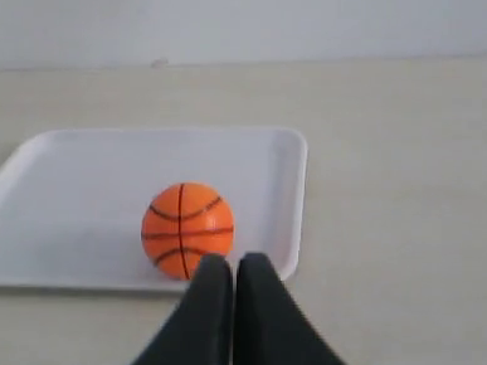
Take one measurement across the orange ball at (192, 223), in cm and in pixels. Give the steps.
Physical size ≈ 6.0 cm
Opposite edges: (147, 254), (225, 202)
Size in the image = √((225 - 147)² + (254 - 202)²) = 94 px
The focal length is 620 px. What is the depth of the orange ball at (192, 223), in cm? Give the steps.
Depth = focal length × physical size / size in the image = 620 × 6.0 / 94 = 39.6 cm
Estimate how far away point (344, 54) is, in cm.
67.8
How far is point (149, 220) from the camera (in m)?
0.394
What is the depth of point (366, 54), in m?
0.674
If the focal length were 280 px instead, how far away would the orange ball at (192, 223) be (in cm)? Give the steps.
Depth = focal length × physical size / size in the image = 280 × 6.0 / 94 = 17.9 cm
